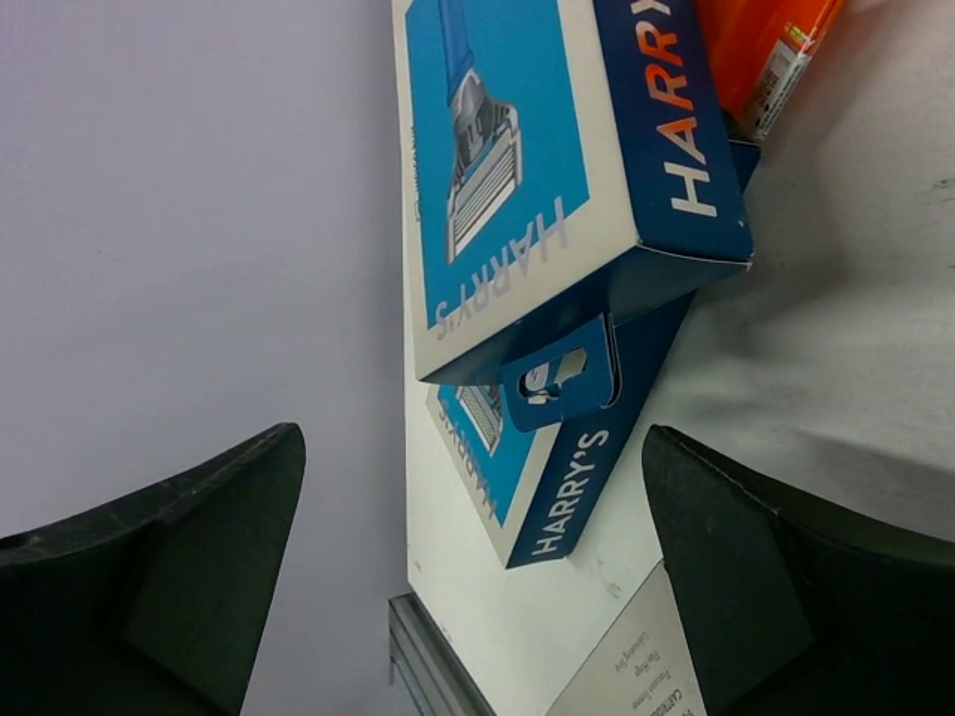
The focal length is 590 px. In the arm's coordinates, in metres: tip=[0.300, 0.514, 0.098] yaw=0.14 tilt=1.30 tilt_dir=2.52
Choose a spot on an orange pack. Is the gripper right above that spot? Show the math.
Orange pack: pixel (761, 41)
Going straight down, the gripper lands at: (555, 420)
Error right in the image ≈ 0.018 m
Error up in the image ≈ 0.097 m
Image right, in the arm's axes = (cos(yaw), sin(yaw)) = (cos(0.14), sin(0.14)) = (0.990, 0.140)
Image up, in the arm's axes = (-sin(yaw), cos(yaw)) = (-0.140, 0.990)
Move = error right * image right + error up * image up = 0.018 * (0.990, 0.140) + 0.097 * (-0.140, 0.990) = (0.004, 0.099) m
Target = tip + move = (0.300, 0.514) + (0.004, 0.099) = (0.304, 0.613) m
Distance to move = sqrt(0.004^2 + 0.099^2) = 0.099 m
Lined up (within 0.02 m)? 0.099 >= 0.02, so no
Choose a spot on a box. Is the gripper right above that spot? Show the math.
Box: pixel (572, 193)
Going straight down, the gripper lands at: (555, 420)
Error right in the image ≈ 0.021 m
Error up in the image ≈ 0.058 m
Image right, in the arm's axes = (cos(yaw), sin(yaw)) = (cos(0.14), sin(0.14)) = (0.990, 0.140)
Image up, in the arm's axes = (-sin(yaw), cos(yaw)) = (-0.140, 0.990)
Move = error right * image right + error up * image up = 0.021 * (0.990, 0.140) + 0.058 * (-0.140, 0.990) = (0.013, 0.060) m
Target = tip + move = (0.300, 0.514) + (0.013, 0.060) = (0.313, 0.574) m
Distance to move = sqrt(0.013^2 + 0.060^2) = 0.061 m
Lined up (within 0.02 m)? 0.061 >= 0.02, so no
